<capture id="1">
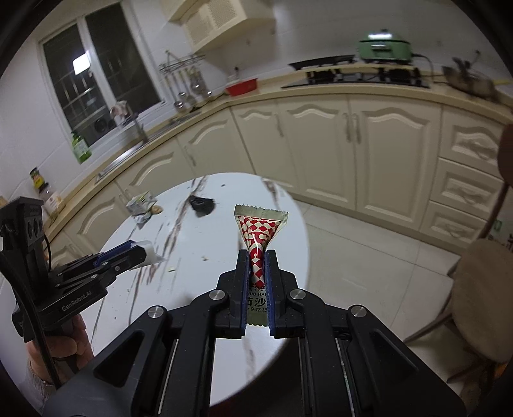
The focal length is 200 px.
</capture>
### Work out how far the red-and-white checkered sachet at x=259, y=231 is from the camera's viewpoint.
about 0.136 meters

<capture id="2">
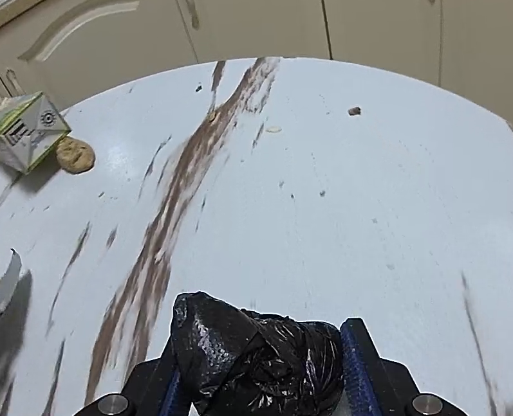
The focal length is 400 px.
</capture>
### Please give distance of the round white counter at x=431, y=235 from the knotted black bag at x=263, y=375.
about 0.110 meters

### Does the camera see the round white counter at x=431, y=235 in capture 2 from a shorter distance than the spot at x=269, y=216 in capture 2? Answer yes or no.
yes

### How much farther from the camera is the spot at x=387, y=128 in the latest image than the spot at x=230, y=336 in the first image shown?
0.155 meters

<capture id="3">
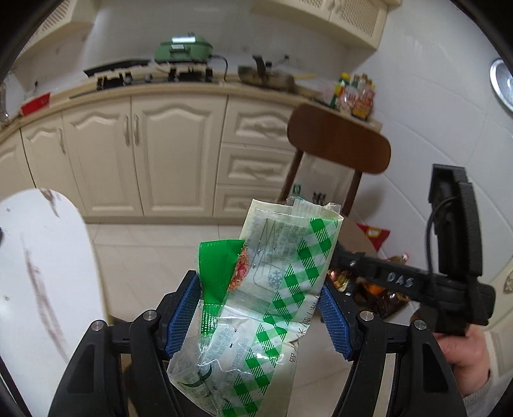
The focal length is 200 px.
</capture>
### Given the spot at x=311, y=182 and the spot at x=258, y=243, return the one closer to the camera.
the spot at x=258, y=243

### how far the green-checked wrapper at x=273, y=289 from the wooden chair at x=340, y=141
about 0.835 meters

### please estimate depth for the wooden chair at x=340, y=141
about 0.762 meters

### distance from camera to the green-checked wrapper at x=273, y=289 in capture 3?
about 0.108 meters

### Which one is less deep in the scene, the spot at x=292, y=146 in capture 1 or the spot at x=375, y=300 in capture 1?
the spot at x=375, y=300 in capture 1

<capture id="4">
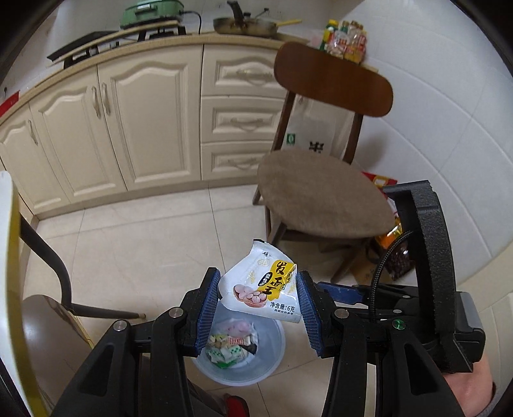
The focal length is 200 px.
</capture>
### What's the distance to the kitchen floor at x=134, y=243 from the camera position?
about 0.856 meters

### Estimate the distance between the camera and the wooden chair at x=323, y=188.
about 0.606 meters

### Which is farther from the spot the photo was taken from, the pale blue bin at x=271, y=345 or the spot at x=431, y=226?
the pale blue bin at x=271, y=345

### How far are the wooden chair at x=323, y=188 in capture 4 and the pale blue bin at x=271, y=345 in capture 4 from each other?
about 0.530 meters

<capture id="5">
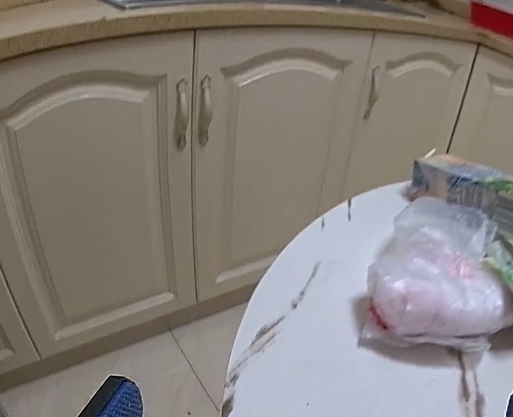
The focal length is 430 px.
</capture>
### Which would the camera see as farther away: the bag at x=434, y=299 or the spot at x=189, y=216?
the spot at x=189, y=216

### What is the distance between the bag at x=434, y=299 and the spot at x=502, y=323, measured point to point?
about 0.058 meters

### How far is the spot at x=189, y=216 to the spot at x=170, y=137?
about 0.206 meters

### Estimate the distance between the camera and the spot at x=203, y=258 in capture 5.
about 1.135 meters

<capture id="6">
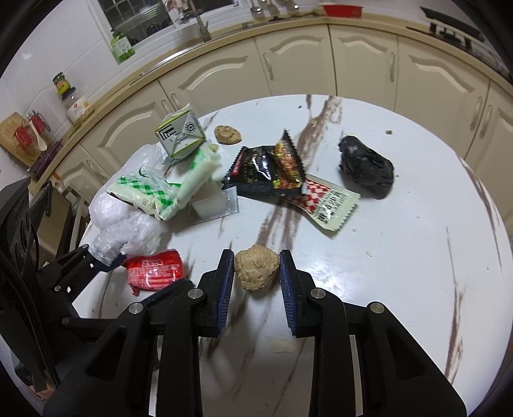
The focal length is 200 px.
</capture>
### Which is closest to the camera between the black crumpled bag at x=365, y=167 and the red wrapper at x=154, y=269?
the black crumpled bag

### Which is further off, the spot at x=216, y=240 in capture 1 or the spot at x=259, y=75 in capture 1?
the spot at x=259, y=75 in capture 1

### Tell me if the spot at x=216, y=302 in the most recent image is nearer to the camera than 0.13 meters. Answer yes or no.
yes

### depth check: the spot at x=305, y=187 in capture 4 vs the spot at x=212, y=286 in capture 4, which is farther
the spot at x=305, y=187 in capture 4

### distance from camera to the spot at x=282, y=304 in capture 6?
about 0.122 meters

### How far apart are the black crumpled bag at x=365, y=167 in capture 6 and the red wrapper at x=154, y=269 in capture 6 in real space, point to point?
about 0.193 meters

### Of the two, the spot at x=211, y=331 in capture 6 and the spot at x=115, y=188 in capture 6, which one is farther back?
the spot at x=115, y=188 in capture 6

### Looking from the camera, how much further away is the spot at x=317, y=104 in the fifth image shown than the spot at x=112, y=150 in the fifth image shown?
about 0.184 meters

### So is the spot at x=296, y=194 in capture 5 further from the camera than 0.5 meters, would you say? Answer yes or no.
yes

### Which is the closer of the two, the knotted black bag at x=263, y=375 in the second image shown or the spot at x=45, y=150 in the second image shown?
the knotted black bag at x=263, y=375 in the second image shown

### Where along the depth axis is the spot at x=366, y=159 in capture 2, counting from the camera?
about 0.207 meters

